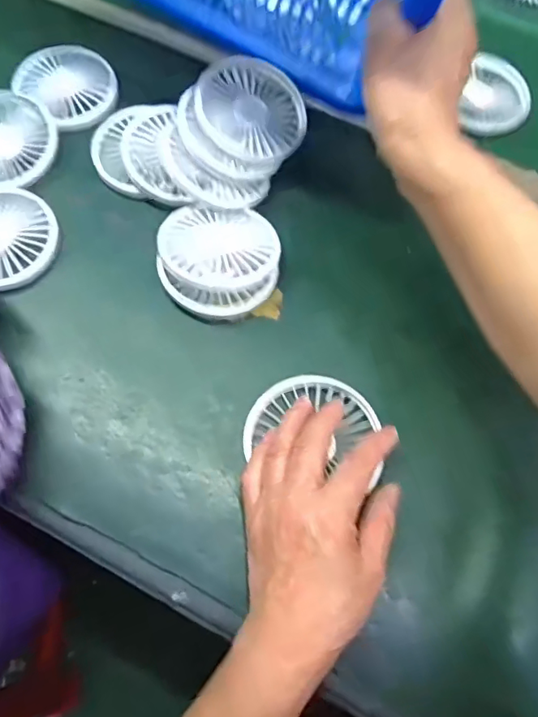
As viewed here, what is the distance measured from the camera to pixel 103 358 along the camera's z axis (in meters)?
0.37

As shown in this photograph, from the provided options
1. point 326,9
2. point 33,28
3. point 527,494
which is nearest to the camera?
point 527,494

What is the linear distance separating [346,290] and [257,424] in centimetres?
12.5

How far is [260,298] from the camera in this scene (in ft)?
1.28

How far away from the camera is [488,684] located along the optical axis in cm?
32.2

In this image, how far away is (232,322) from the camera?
1.272 feet

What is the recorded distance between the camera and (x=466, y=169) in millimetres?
294

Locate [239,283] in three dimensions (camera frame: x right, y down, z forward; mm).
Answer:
(-21, -53, 366)

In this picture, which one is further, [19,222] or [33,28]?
[33,28]

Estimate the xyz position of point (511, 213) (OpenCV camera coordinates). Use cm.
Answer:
(12.8, -7.7, 28.8)

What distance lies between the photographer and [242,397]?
1.216ft

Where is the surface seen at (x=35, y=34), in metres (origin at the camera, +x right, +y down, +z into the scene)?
(-0.225, -0.311, 0.480)

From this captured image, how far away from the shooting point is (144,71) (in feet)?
1.54

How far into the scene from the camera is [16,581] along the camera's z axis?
0.45 m

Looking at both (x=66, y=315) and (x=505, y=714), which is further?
(x=66, y=315)

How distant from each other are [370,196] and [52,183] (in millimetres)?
258

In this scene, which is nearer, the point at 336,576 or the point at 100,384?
the point at 336,576

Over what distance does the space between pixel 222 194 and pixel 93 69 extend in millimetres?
178

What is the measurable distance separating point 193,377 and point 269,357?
5.8 cm

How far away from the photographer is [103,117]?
433mm

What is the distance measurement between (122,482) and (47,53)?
383 millimetres

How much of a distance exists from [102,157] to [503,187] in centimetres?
30.2

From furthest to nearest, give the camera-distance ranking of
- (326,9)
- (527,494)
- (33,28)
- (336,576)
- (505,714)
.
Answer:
(33,28) → (326,9) → (527,494) → (505,714) → (336,576)
